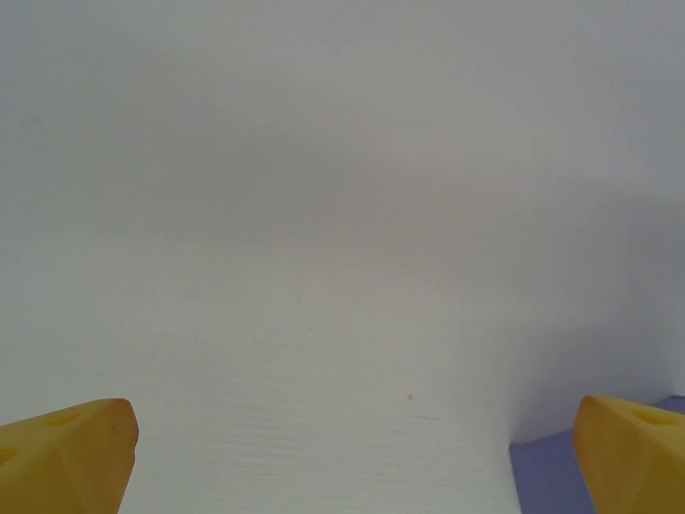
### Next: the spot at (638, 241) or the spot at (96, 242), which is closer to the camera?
The spot at (96, 242) is nearer the lens.

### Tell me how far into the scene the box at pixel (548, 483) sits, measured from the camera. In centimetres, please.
Maybe 24.2 centimeters.

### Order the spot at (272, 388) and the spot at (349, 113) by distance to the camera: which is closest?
That's the spot at (272, 388).

